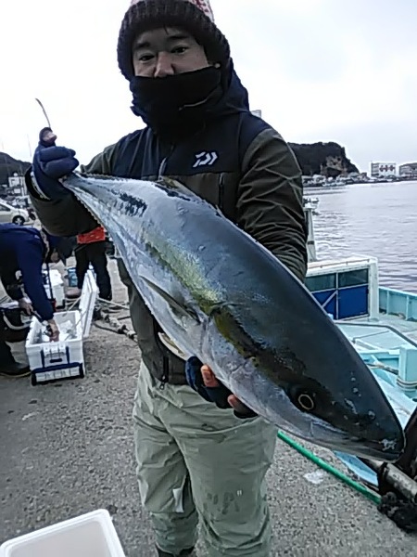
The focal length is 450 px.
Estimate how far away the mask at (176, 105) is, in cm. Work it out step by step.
Endpoints: (130, 90), (222, 90)
True span: about 19.0 cm
Span in the image = 222 - 130 = 92 px
Depth = focal length * true span / span in the image = 450 * 19.0 / 92 = 92.9 cm
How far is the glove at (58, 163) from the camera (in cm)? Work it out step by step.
Endpoints: (55, 135), (40, 193)
True span: about 11.5 cm
Span in the image = sqrt((55 - 40)^2 + (193 - 135)^2) = 60 px
Depth = focal length * true span / span in the image = 450 * 11.5 / 60 = 86.2 cm
